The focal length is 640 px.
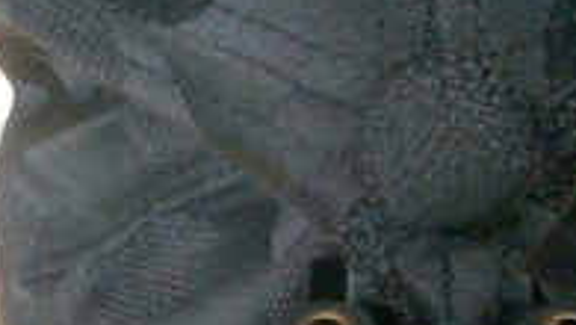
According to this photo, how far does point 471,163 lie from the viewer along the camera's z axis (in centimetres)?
7.7

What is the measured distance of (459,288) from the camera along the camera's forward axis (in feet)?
0.26

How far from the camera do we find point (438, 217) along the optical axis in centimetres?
7.8

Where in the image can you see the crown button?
(447, 134)

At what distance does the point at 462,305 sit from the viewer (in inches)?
3.04
